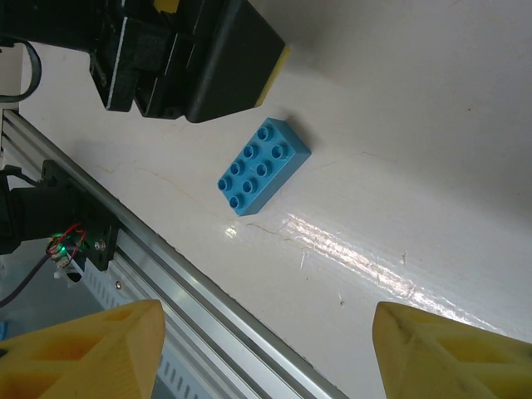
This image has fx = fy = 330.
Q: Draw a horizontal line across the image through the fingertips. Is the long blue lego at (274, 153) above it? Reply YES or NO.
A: YES
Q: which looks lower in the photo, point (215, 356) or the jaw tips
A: point (215, 356)
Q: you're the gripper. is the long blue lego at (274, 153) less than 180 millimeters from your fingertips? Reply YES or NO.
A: YES
